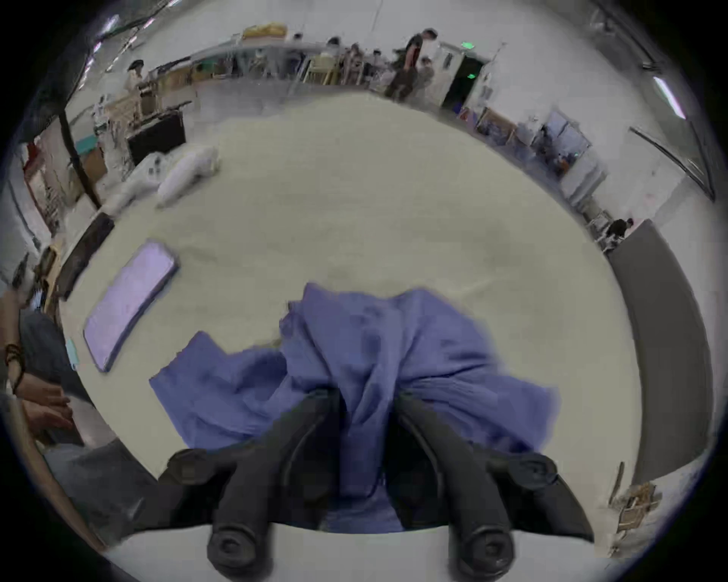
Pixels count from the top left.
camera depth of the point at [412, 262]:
28.6 cm
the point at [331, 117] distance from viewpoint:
56.9 cm
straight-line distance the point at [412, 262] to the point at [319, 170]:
25.0 cm
